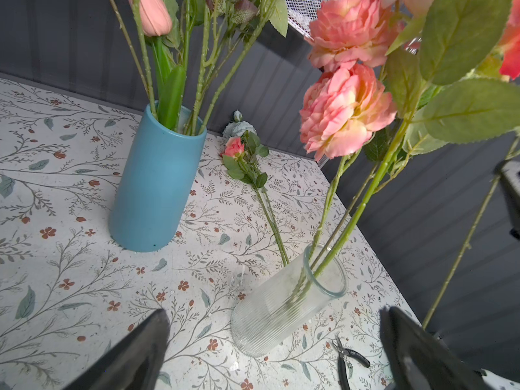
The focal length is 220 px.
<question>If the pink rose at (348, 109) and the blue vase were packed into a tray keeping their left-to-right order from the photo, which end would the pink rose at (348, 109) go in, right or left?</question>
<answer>Right</answer>
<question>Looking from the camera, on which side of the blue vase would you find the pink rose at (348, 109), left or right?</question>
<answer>Right</answer>
